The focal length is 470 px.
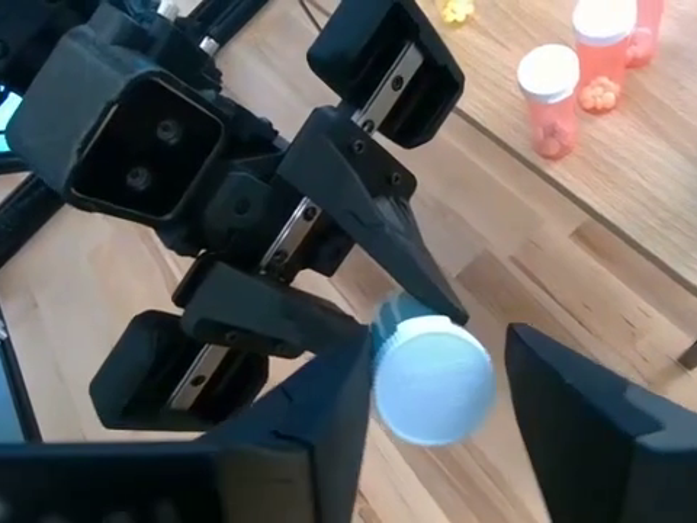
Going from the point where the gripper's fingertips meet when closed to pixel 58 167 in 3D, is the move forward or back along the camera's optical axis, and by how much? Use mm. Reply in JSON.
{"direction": "forward", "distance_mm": 33}

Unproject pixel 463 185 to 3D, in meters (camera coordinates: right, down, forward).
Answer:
(0.108, -0.071, 0.429)

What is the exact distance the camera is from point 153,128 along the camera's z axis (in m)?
0.149

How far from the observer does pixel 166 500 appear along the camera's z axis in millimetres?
38

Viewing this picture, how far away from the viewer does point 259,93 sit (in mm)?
586

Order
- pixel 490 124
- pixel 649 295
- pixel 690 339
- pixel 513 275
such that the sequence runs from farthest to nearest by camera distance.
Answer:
pixel 513 275, pixel 649 295, pixel 690 339, pixel 490 124

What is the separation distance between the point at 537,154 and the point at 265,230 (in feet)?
0.535

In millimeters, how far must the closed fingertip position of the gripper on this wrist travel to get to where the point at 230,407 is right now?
125

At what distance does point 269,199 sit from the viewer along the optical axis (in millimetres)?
173

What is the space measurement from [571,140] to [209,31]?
557mm

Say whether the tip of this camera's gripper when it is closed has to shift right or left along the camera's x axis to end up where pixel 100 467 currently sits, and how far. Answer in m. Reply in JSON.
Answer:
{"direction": "left", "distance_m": 0.041}

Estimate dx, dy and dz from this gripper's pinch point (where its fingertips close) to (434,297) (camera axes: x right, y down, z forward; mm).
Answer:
(3, -8, 33)

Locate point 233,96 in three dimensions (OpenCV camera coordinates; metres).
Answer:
(-0.142, -0.205, 0.603)

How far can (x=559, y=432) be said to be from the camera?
7.6 centimetres

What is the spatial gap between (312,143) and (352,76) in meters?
0.038

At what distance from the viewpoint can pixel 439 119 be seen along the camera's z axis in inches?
7.87

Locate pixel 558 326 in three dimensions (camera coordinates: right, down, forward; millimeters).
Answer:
(166, 51, 355)

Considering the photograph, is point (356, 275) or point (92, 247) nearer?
point (356, 275)

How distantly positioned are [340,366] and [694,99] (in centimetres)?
25.4

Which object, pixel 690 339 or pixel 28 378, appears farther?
pixel 28 378

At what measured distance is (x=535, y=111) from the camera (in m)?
0.214

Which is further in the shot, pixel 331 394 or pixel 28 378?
pixel 28 378

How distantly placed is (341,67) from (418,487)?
1.041 feet

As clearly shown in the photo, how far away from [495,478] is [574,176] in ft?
0.762

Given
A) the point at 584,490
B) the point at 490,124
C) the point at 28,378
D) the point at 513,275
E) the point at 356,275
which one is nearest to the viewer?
the point at 584,490

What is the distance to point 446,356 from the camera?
11.0 centimetres

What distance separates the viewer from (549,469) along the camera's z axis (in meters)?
0.080
